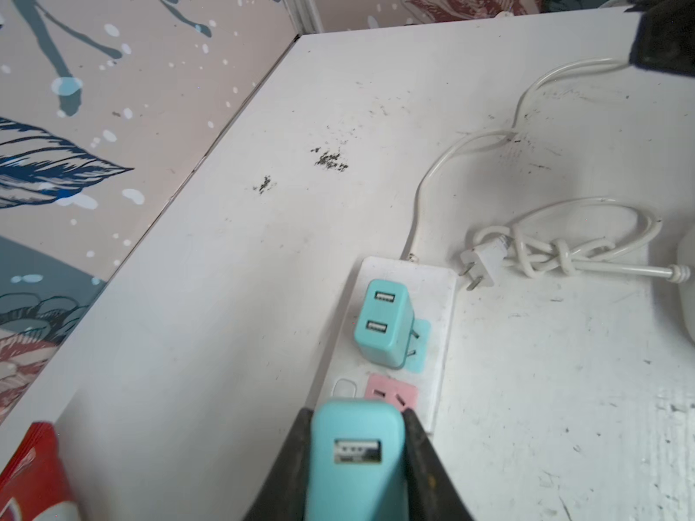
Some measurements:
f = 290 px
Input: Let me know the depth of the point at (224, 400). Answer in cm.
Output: 26.3 centimetres
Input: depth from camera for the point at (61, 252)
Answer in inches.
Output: 14.9 inches
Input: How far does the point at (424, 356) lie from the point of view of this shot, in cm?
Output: 19.9 centimetres
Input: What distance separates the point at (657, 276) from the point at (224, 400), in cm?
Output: 35.1 centimetres
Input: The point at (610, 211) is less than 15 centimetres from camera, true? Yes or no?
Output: No
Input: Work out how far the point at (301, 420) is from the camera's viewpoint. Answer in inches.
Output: 3.4 inches
